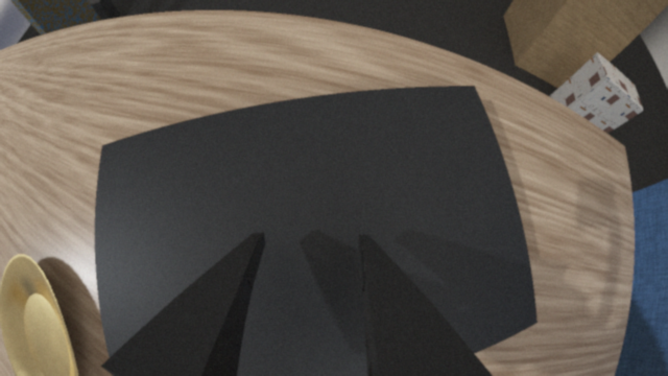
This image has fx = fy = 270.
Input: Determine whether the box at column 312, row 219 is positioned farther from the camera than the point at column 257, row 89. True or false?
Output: false
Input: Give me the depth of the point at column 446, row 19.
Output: about 118.2 centimetres
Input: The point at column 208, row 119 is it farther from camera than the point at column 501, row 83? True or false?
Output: false
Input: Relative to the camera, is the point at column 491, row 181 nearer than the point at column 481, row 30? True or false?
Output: true
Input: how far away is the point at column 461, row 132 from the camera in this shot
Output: about 14.4 centimetres
